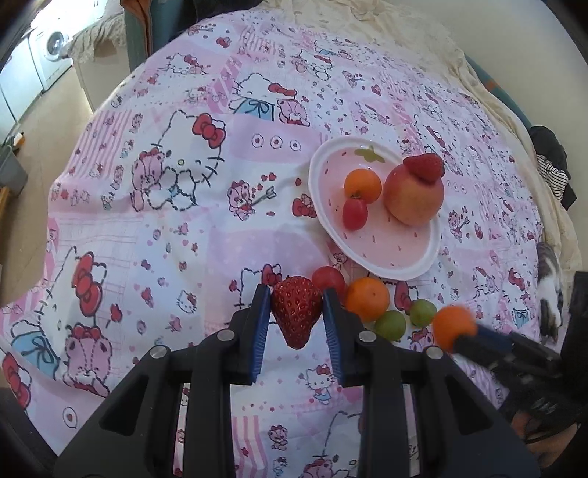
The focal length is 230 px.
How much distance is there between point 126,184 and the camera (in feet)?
0.587

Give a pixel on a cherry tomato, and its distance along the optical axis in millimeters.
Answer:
(354, 214), 234 millimeters

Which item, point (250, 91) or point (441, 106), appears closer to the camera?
point (250, 91)

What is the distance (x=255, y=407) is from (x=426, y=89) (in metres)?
0.784

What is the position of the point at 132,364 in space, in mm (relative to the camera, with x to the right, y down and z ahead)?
(-127, 100, 120)

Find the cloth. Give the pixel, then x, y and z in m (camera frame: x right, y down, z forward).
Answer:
(176,227), at (-0.103, -0.007, 0.178)

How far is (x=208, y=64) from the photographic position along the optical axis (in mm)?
252

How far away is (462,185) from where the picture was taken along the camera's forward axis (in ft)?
1.091

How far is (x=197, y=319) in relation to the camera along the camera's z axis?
6.36 inches

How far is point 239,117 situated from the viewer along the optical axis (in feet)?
0.779

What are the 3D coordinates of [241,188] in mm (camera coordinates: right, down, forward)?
(-57, -50, 230)

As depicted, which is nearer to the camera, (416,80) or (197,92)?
(197,92)

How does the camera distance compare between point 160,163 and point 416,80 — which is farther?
point 416,80

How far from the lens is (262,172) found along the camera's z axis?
23.9 centimetres

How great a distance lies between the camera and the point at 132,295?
0.139 metres

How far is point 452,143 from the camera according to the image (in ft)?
1.276

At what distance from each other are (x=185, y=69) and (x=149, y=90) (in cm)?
6.6

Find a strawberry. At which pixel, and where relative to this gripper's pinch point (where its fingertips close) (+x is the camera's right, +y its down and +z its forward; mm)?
[296,316], offset (1, 3, -27)

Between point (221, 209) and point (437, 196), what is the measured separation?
24.1 cm

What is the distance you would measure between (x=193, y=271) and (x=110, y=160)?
168 mm

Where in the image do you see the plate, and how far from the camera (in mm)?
(434,254), 248 mm
